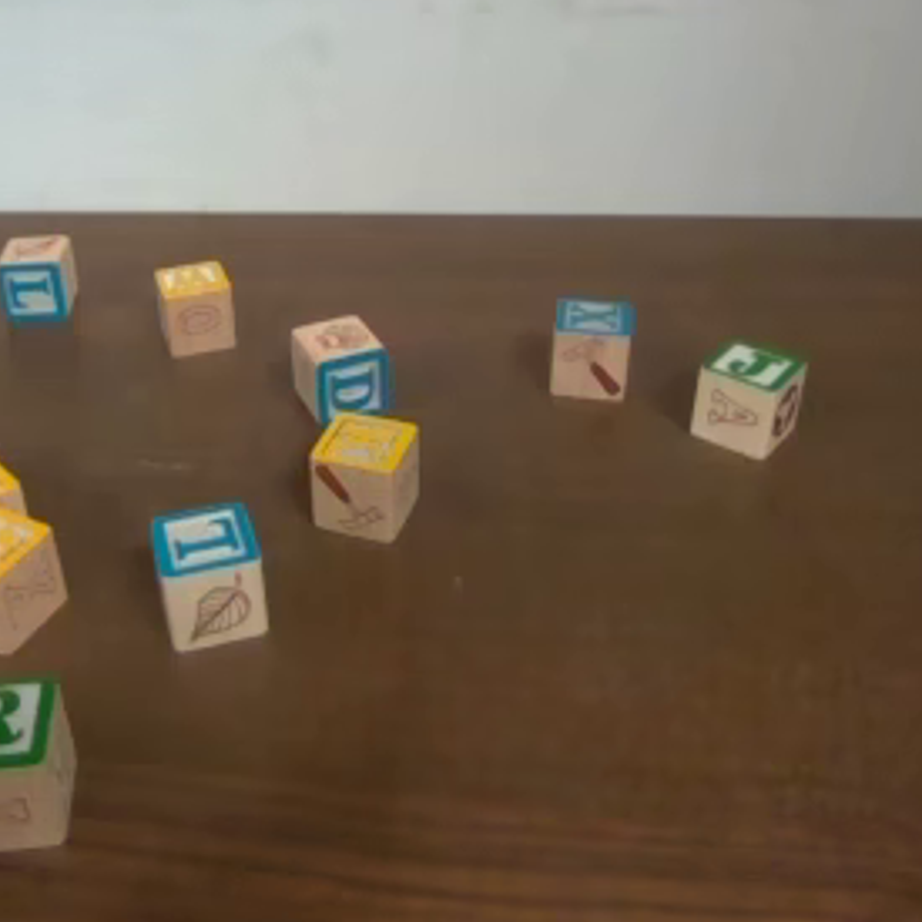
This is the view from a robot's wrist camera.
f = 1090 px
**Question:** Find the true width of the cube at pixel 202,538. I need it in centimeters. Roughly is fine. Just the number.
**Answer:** 3

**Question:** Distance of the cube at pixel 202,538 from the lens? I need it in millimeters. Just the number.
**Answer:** 337

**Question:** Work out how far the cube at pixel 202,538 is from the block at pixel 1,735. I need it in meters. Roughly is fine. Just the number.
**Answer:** 0.09

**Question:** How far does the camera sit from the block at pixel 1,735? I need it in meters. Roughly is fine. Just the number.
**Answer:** 0.27

